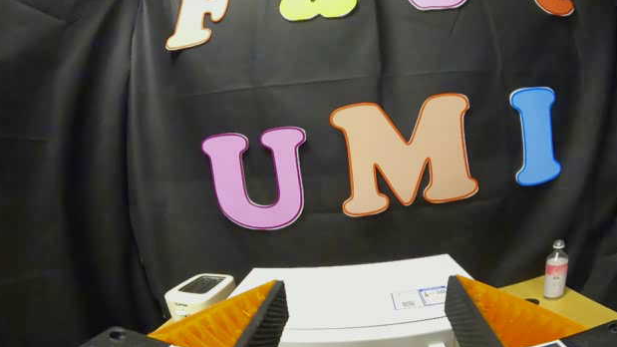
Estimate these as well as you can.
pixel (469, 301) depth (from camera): 0.114 m
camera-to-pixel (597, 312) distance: 0.420 m
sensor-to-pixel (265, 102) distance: 0.793 m
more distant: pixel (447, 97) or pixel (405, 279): pixel (447, 97)
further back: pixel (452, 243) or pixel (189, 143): pixel (189, 143)
